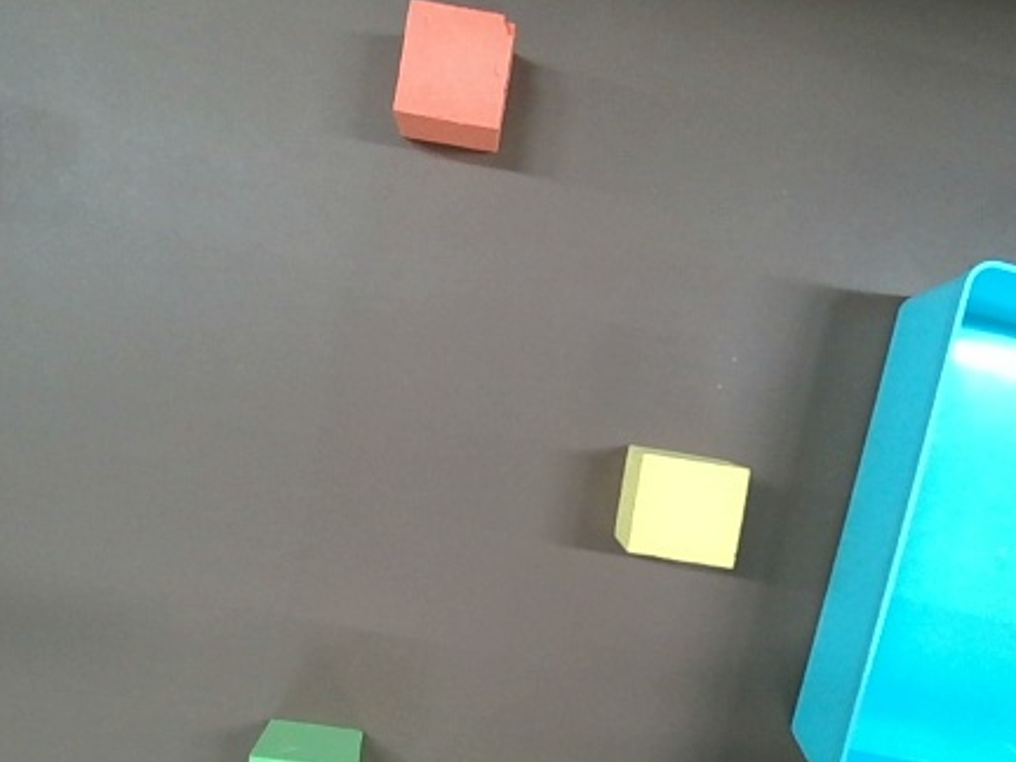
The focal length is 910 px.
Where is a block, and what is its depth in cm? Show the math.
Pixel: (457, 50)
Edge pixels: (443, 142), (465, 8)
Size in pixels = sqrt((465 - 443)**2 + (142 - 8)**2) = 136 px
True size ~ 7.3 cm
Depth = focal length * true size / size in pixels = 910 * 7.3 / 136 = 48.8 cm
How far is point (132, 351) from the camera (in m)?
0.566
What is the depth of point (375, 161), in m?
0.561
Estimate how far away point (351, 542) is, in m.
0.584
